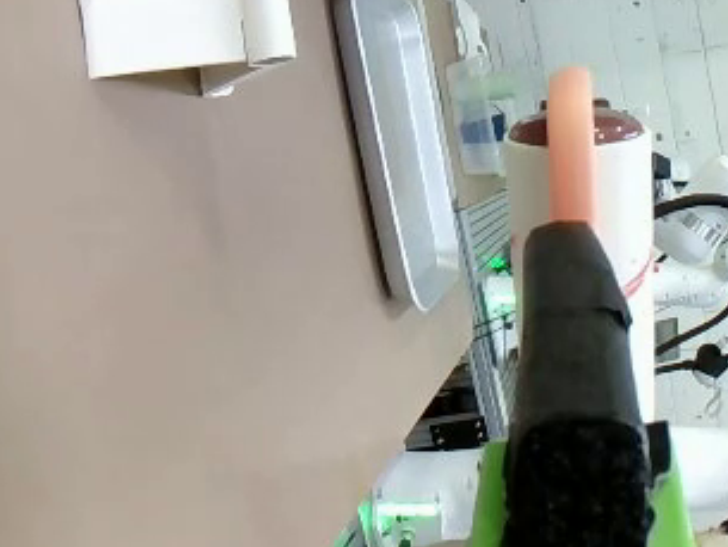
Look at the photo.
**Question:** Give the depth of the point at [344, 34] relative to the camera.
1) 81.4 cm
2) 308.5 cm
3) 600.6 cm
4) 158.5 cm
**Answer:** 1

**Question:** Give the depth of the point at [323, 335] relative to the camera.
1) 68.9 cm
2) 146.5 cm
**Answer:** 1

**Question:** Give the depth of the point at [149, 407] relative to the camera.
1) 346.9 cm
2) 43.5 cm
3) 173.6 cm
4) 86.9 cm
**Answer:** 2

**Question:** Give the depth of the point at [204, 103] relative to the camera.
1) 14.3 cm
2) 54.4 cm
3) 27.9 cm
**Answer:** 2

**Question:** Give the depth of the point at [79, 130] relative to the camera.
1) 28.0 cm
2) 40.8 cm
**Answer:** 2

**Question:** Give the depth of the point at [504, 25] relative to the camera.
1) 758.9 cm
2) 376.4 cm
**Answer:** 2

